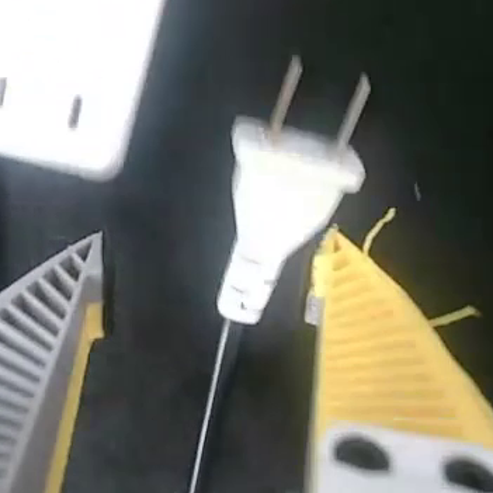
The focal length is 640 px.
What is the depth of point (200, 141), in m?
0.125
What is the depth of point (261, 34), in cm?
12.0
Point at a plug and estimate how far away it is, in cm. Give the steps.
Location: (283, 188)
Opposite edges: (232, 186), (343, 196)
Span in the image = √((343 - 232)² + (196 - 186)²) = 111 px
Actual span ≈ 2.1 cm
Distance = focal length · actual span / span in the image = 640 · 2.1 / 111 = 12.1 cm
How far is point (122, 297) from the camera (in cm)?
13.5
